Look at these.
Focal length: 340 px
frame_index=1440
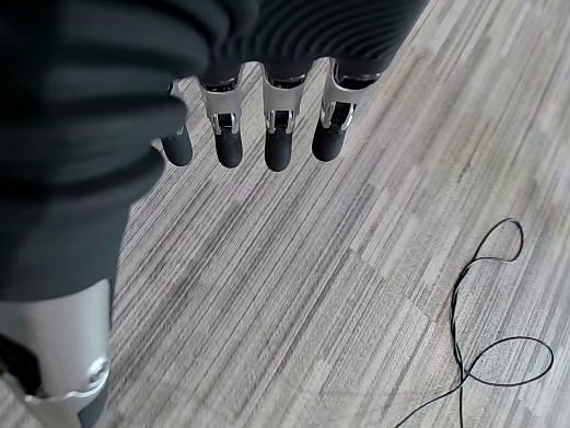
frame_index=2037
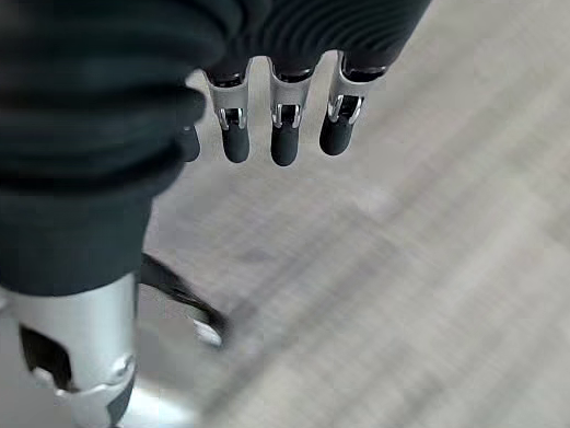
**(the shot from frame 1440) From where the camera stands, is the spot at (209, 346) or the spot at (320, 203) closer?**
spot at (209, 346)

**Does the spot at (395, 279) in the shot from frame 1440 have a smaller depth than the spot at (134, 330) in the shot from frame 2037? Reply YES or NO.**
NO

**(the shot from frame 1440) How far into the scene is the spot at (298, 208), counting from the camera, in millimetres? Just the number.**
601

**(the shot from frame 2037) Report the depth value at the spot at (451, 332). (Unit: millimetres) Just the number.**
529

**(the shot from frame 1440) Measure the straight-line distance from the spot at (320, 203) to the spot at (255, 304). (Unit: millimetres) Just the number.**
213

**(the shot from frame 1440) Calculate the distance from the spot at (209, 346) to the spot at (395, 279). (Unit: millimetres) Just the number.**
386

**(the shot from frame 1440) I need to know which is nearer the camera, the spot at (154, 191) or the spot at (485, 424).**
spot at (154, 191)

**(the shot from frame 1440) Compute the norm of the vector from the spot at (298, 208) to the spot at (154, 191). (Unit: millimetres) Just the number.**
241

